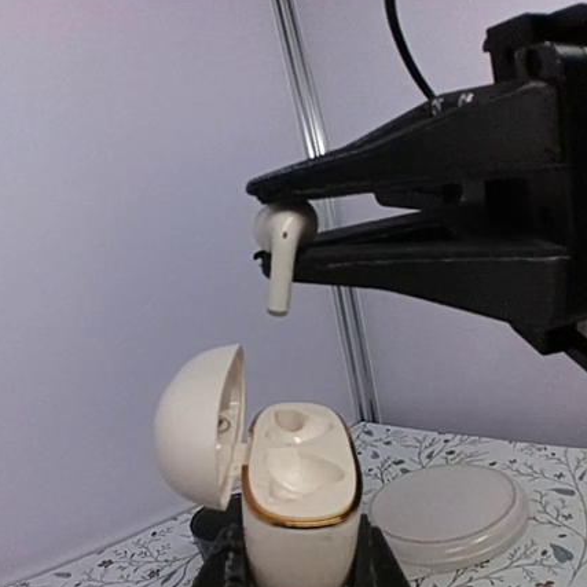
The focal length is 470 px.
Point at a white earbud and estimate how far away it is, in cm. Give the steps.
Pixel: (282, 226)
Opposite edges: (285, 205), (285, 312)
Span in the image = 312 − 205 = 107 px
Actual span ≈ 2.7 cm
Distance = focal length × actual span ÷ span in the image = 470 × 2.7 ÷ 107 = 11.9 cm
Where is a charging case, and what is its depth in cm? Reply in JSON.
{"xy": [294, 466], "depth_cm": 8.8}
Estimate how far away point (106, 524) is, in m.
0.545
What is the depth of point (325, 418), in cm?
10.8
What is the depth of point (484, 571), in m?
0.358
